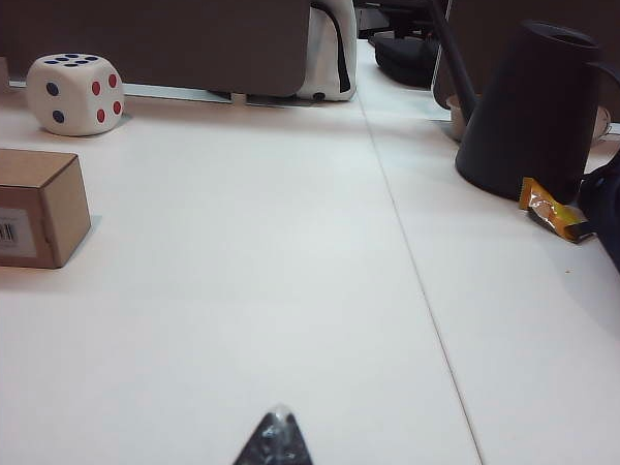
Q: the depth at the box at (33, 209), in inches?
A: 13.1 inches
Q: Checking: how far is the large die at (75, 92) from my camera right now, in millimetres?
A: 546 millimetres
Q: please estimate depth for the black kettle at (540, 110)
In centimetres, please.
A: 47.7 centimetres
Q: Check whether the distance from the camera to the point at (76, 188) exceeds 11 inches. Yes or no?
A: Yes
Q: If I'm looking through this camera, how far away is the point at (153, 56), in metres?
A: 0.690 metres
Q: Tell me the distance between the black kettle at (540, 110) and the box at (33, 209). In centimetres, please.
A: 46.5 centimetres
